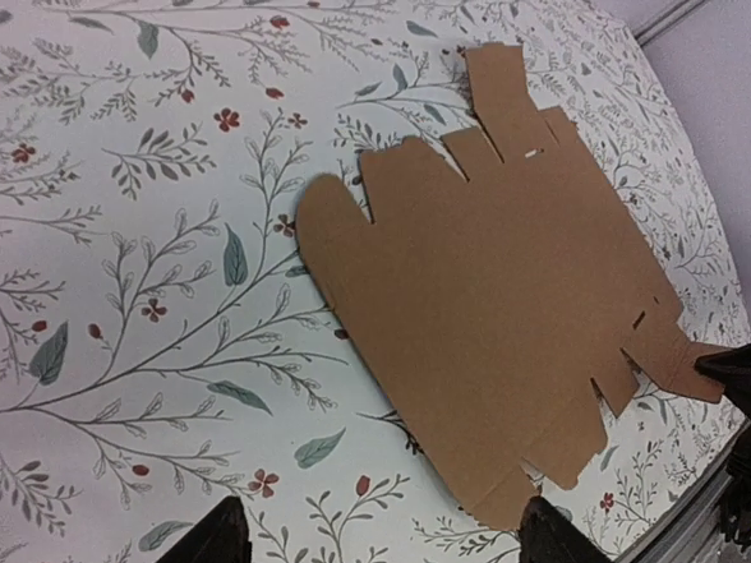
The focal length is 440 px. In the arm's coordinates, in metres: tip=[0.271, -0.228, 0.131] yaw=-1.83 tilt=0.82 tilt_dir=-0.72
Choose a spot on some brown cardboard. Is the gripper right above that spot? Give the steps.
Brown cardboard: at (496, 290)
Where the gripper would land: (273, 466)
Offset right in the image: about 0.144 m
Offset up in the image: about 0.112 m
Image right, in the arm's axes = (cos(yaw), sin(yaw)) = (cos(-1.83), sin(-1.83)) = (-0.256, -0.967)
Image up, in the arm's axes = (-sin(yaw), cos(yaw)) = (0.967, -0.256)
Move = offset right * image right + offset up * image up = 0.144 * (-0.256, -0.967) + 0.112 * (0.967, -0.256) = (0.071, -0.168) m
Target = tip + move = (0.271, -0.228) + (0.071, -0.168) = (0.342, -0.396) m
Length of the move = sqrt(0.071^2 + (-0.168)^2) = 0.182 m
Lined up (within 0.02 m)? 0.182 >= 0.02, so no
